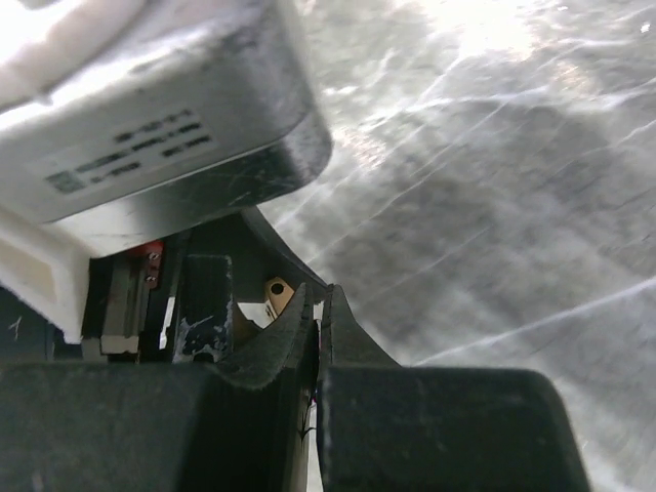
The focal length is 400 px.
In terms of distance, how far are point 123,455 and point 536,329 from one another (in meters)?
0.16

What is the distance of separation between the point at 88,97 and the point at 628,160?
153mm

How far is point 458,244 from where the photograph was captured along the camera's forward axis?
0.570 feet

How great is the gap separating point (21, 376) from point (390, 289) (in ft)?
0.58

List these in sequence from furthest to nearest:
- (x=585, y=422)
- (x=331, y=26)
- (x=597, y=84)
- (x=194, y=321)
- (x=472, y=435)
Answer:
(x=331, y=26), (x=585, y=422), (x=597, y=84), (x=194, y=321), (x=472, y=435)

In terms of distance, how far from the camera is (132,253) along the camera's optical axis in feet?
0.27

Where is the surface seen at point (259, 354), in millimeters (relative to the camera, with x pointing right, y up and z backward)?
(-16, -23, -84)

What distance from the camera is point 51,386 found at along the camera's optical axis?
0.03 m

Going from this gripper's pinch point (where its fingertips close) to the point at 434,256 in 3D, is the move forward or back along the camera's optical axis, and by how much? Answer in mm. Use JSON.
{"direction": "forward", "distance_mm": 33}

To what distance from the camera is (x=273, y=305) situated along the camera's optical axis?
0.597ft

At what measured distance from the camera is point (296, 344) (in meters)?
0.09

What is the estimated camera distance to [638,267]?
136 millimetres

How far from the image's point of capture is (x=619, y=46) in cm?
12.7

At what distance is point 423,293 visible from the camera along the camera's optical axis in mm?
189

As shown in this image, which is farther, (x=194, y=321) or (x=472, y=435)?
(x=194, y=321)

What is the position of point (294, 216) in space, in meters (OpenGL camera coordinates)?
(-0.023, 0.015, -0.230)

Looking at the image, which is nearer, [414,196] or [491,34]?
[491,34]

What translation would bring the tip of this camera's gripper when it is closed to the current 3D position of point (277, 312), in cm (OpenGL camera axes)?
(-2.1, -1.2, -3.2)

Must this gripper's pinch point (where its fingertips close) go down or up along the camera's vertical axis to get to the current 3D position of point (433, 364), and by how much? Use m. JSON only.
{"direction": "down", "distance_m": 0.040}

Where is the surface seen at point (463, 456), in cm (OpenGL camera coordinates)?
(0.9, -1.6, -2.9)

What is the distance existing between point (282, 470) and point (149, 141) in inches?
2.19

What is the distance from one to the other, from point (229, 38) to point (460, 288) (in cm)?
15.7

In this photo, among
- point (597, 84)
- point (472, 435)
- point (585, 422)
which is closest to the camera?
point (472, 435)

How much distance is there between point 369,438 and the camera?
0.03 meters

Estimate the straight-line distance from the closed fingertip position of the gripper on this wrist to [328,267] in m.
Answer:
0.07

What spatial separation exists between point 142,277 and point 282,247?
0.09 meters
